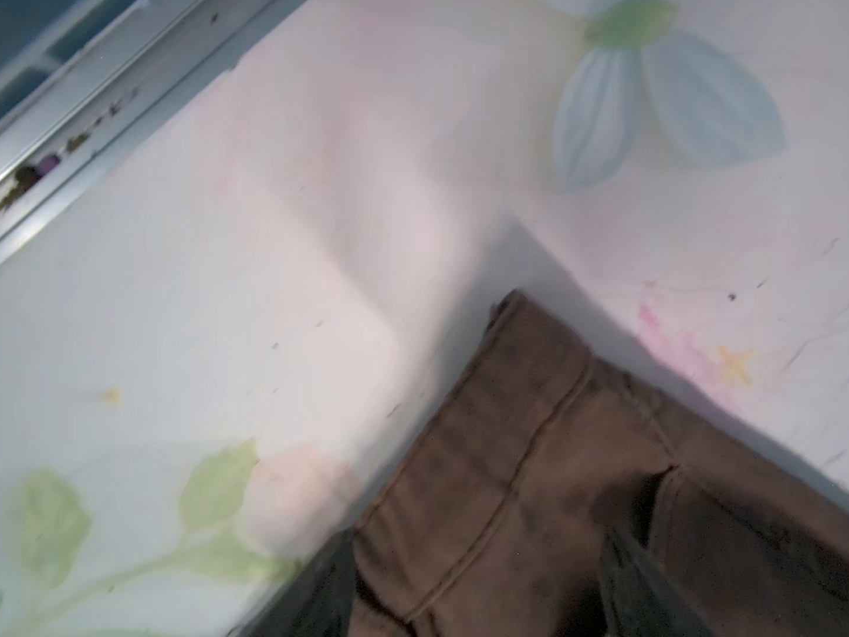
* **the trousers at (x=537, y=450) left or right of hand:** right
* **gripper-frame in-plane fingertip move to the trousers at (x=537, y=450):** right by 1 in, down by 1 in
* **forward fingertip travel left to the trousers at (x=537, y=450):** 2 in
